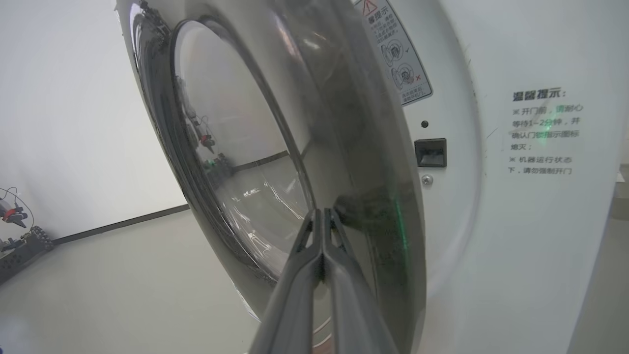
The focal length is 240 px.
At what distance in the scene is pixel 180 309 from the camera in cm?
80.4

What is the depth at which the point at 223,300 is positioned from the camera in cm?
79.7

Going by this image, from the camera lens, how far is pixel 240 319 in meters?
0.708

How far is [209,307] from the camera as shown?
2.577ft

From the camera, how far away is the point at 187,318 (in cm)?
76.6

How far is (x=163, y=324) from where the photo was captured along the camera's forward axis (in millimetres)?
760

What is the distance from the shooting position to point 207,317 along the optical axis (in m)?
0.749
